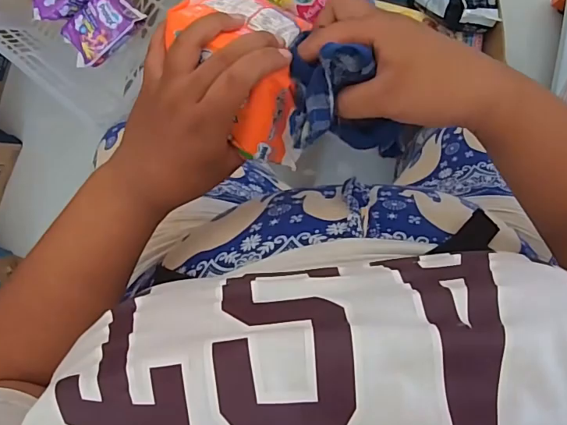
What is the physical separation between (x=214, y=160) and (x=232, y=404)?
0.654ft

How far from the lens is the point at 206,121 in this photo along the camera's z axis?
0.978ft

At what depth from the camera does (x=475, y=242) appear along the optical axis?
32.4 cm

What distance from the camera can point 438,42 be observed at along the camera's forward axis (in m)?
0.26

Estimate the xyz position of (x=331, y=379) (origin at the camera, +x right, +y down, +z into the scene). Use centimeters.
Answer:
(1.8, 6.1, 16.8)

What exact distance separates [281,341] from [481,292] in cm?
8.8

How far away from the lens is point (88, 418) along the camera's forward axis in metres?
0.17

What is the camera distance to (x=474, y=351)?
169 mm

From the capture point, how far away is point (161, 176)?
0.32 m

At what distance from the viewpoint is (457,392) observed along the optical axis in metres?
0.16

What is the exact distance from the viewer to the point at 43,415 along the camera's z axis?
0.561ft

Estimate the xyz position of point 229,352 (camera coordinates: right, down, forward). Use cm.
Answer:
(-2.0, 5.3, 17.4)

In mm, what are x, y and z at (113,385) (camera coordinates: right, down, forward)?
(-67, 69, 173)

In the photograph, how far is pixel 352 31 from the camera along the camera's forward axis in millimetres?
285
